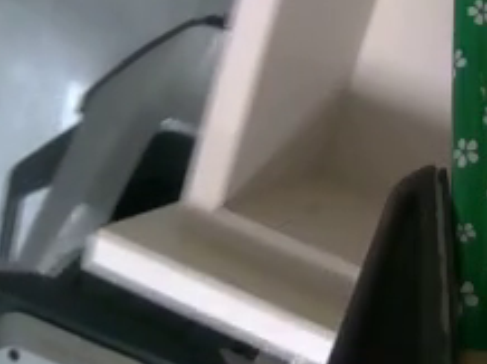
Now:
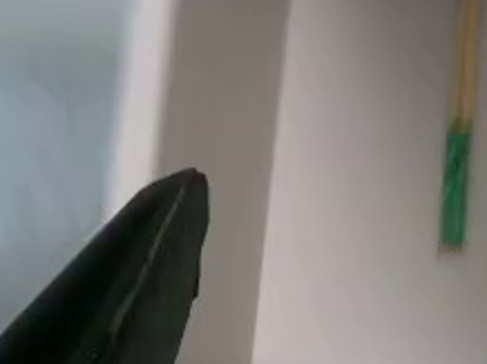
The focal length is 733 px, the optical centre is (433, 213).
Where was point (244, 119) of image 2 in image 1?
out of view
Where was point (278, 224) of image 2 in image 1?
out of view
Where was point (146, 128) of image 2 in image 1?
out of view
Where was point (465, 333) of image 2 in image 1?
out of view
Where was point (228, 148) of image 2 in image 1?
out of view
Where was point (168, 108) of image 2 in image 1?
out of view
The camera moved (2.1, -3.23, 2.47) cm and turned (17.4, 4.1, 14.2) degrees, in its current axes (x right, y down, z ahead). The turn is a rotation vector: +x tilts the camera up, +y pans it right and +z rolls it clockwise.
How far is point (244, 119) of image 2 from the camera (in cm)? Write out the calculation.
In image 1: out of view, so can't triangulate
Depth ≈ 36.8 cm
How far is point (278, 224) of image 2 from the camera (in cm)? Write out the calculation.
In image 1: out of view, so can't triangulate
Depth ≈ 41.7 cm
